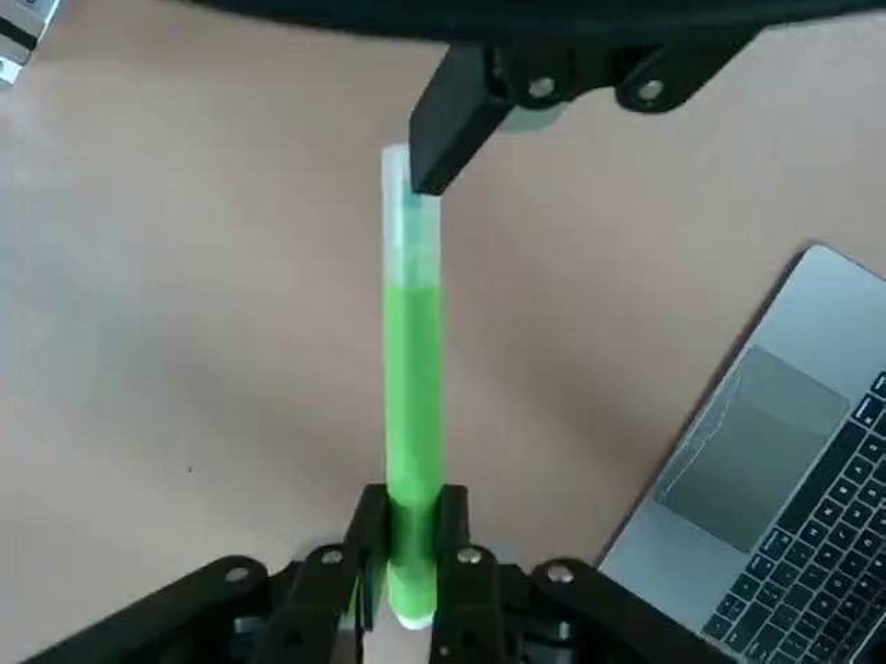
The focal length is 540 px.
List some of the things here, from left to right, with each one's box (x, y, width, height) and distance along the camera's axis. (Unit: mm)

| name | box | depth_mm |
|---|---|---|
| silver metal object | [529, 77, 28, 23] | 82 |
| silver metal object | [598, 245, 288, 389] | 380 |
| silver laptop | [601, 246, 285, 417] | 397 |
| silver metal object | [638, 79, 26, 23] | 84 |

